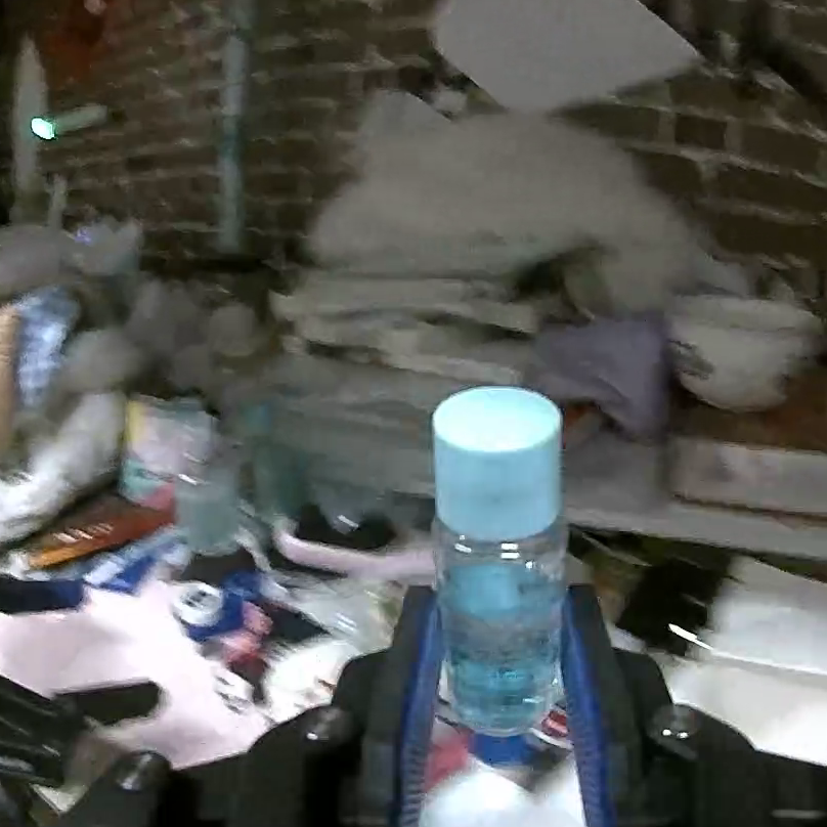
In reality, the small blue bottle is 0.9 inches wide.
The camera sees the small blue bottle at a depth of 3.7 inches.
